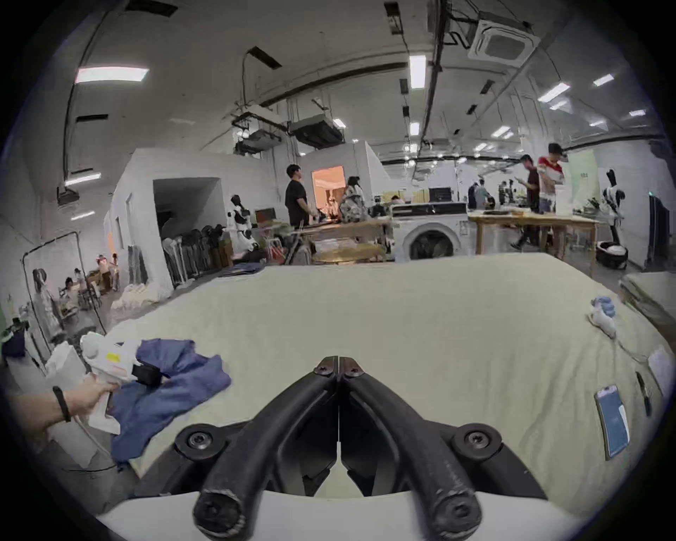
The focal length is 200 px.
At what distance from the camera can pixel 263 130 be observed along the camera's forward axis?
452.3cm

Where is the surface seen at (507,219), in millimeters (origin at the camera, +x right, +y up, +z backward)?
(1291, 388, -1138)

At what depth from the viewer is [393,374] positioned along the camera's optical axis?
0.33m

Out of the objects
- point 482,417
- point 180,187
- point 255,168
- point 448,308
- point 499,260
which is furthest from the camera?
point 255,168

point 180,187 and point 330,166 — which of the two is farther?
point 330,166

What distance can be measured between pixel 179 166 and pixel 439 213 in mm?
5200

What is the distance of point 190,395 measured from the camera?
10.77 inches

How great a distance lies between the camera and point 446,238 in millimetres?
1362

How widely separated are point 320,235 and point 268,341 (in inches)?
54.57

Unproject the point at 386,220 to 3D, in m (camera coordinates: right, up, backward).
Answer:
(0.381, 0.392, -1.503)

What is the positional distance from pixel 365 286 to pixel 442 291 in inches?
11.07

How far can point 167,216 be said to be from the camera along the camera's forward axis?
437.8 cm

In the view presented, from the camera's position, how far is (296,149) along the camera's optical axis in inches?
237.80

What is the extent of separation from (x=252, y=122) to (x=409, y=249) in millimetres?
5941

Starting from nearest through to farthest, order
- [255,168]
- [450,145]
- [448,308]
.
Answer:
1. [448,308]
2. [255,168]
3. [450,145]

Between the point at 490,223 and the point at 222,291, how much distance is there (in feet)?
6.05

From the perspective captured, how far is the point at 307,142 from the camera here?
5195 millimetres

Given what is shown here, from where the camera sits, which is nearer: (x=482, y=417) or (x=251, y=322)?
(x=482, y=417)

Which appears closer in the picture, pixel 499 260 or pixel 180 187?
pixel 499 260

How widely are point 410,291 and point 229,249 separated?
16.719 feet

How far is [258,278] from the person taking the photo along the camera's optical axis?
3.372ft

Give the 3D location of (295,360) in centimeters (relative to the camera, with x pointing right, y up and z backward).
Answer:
(-9.2, -19.7, -40.4)

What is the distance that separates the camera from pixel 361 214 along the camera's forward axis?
5.600ft
